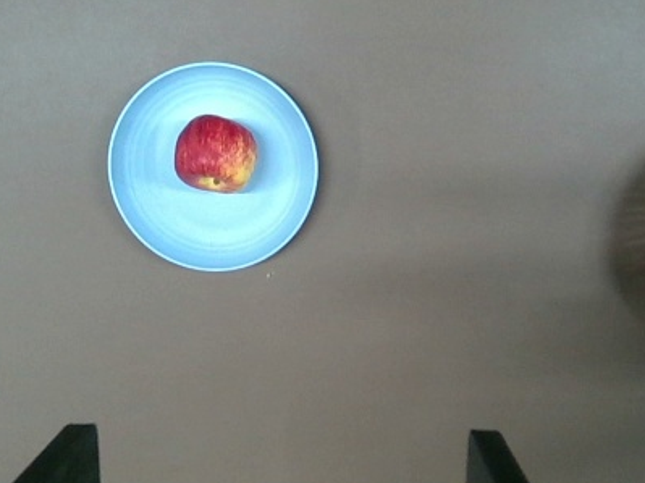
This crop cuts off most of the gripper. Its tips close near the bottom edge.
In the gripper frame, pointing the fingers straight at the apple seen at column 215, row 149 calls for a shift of 8.2cm left and 9.8cm up.
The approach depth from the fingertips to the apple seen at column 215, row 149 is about 37.8cm.
